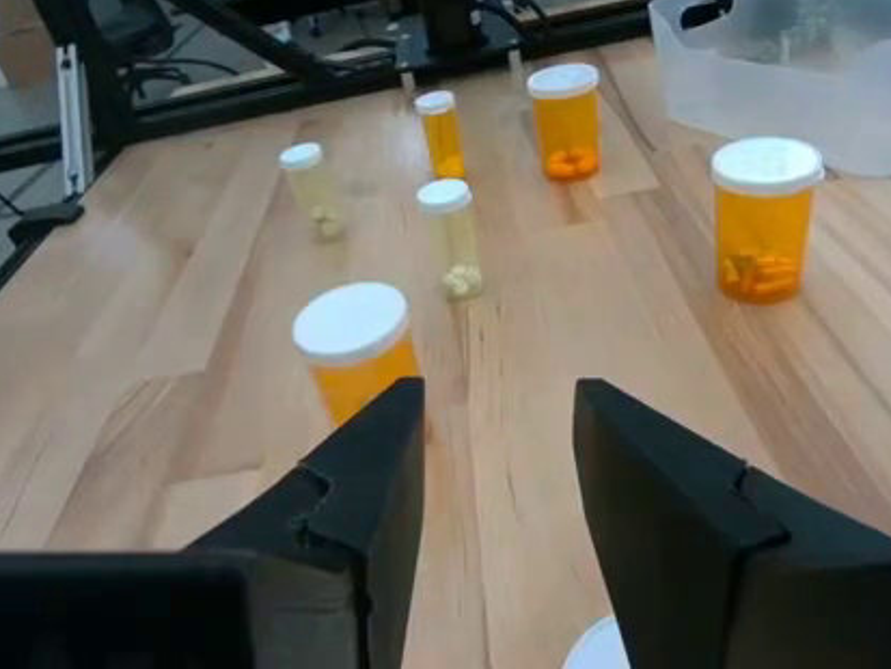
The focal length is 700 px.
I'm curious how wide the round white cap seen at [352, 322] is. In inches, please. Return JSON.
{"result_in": 1.7}
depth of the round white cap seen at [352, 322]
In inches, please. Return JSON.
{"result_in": 10.4}
